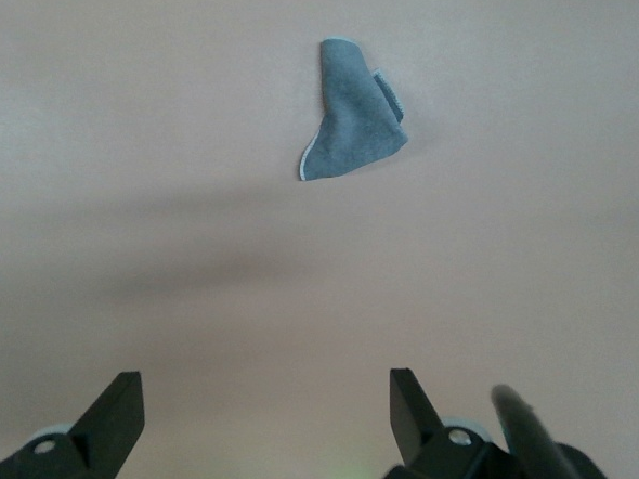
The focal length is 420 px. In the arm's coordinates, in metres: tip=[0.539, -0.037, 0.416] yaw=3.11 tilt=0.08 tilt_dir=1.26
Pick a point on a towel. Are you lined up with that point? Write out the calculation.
Towel: pixel (352, 112)
Where the gripper would land: (291, 206)
Error right in the image ~ 0.077 m
Error up in the image ~ 0.122 m
Image right, in the arm's axes = (cos(yaw), sin(yaw)) = (cos(3.11), sin(3.11)) = (-1.000, 0.032)
Image up, in the arm's axes = (-sin(yaw), cos(yaw)) = (-0.032, -1.000)
Move = error right * image right + error up * image up = 0.077 * (-1.000, 0.032) + 0.122 * (-0.032, -1.000) = (-0.081, -0.120) m
New position = tip + move = (0.539, -0.037) + (-0.081, -0.120) = (0.458, -0.157) m
Distance to move = sqrt((-0.081)**2 + (-0.120)**2) = 0.145 m
Lined up (within 0.02 m)? 0.145 >= 0.02, so no
